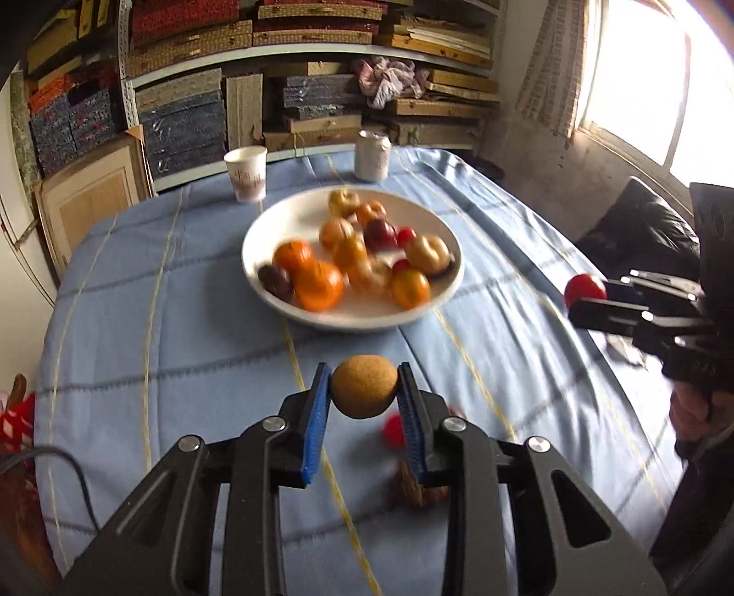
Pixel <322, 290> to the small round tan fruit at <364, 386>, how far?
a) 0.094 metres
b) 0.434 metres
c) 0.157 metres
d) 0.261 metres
c
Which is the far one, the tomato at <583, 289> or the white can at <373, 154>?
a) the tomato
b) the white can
b
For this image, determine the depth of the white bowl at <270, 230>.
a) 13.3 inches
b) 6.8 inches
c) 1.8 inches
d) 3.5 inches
a
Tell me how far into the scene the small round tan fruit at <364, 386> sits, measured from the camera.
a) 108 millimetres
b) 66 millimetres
a
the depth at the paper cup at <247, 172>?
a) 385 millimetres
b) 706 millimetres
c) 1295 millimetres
a
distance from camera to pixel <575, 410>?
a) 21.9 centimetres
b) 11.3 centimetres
a
